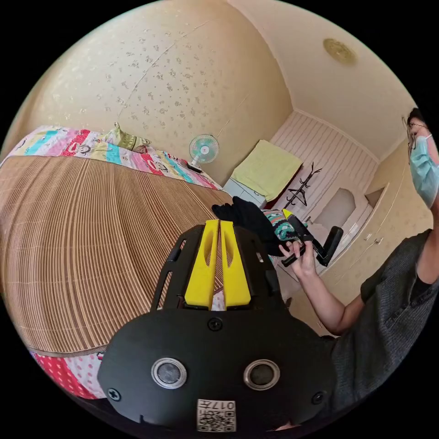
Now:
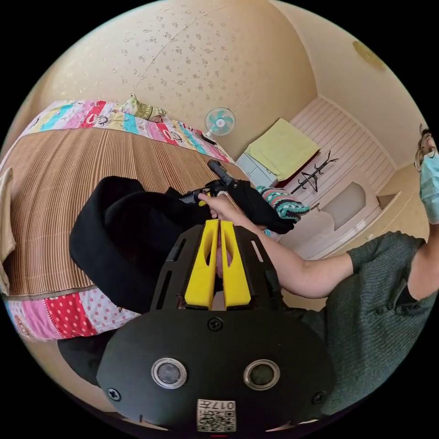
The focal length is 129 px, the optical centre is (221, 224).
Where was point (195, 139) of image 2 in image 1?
[181, 168]
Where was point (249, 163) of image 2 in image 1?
[237, 188]
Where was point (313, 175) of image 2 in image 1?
[300, 190]
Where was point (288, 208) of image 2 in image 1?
[287, 229]
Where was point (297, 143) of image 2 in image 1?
[280, 162]
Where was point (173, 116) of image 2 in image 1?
[157, 147]
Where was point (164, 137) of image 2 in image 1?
[149, 168]
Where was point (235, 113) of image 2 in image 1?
[218, 139]
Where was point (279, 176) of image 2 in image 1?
[267, 197]
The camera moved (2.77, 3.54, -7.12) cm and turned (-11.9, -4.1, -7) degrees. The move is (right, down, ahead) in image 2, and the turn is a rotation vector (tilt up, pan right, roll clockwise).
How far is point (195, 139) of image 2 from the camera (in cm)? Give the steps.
In image 1: (181, 168)
Lens distortion: too large to triangulate
Estimated depth ≈ 119.9 cm
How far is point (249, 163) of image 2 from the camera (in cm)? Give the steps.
In image 1: (237, 188)
Lens distortion: too large to triangulate
Estimated depth ≈ 219.0 cm
